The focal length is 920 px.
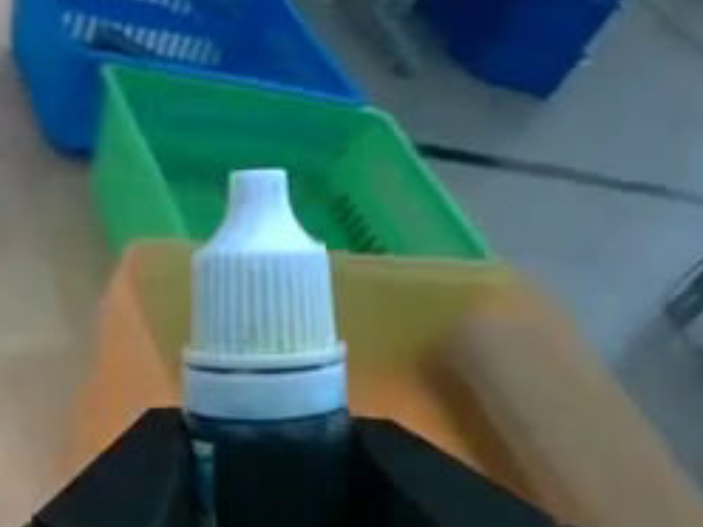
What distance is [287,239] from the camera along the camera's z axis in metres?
0.095

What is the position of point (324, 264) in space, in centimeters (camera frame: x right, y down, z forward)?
(-0.3, 0.0, 9.7)

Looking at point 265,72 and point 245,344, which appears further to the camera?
point 265,72

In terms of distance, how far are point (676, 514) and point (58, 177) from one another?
262 millimetres

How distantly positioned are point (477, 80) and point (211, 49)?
9.377 feet

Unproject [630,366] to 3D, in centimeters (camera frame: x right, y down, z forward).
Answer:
(65.0, 25.2, 237.1)

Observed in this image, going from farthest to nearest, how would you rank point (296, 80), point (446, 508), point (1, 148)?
1. point (296, 80)
2. point (1, 148)
3. point (446, 508)

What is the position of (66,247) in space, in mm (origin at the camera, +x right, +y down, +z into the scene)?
(-113, -6, 348)

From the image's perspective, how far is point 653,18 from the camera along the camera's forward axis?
5.140 metres

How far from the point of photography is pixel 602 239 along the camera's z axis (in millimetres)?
2835

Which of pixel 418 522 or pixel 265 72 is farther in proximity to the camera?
pixel 265 72

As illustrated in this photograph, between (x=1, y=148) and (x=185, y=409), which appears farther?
(x=1, y=148)

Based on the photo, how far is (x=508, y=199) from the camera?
2709mm

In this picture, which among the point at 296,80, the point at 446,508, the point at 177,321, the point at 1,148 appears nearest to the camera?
the point at 446,508

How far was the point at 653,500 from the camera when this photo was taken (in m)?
0.324

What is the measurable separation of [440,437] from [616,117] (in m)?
3.511

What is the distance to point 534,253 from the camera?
2561 millimetres

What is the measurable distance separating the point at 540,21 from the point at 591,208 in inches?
25.98

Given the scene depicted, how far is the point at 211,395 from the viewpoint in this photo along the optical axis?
9.1cm

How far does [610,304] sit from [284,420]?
2.554 m

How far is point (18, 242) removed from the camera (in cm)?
33.5

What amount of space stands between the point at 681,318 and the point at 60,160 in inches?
99.77

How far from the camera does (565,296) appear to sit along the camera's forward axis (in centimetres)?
247.1
